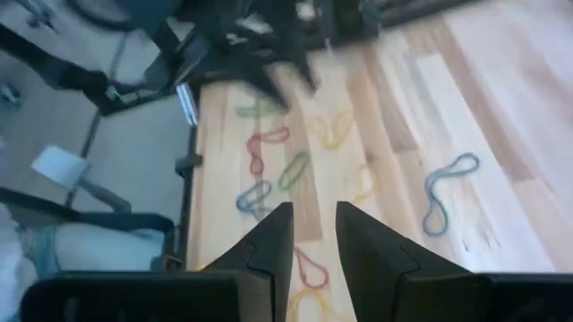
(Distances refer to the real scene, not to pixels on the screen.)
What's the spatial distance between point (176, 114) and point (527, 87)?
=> 66.4 cm.
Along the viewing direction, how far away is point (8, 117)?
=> 265.1 cm.
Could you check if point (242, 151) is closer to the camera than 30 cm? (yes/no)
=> No.
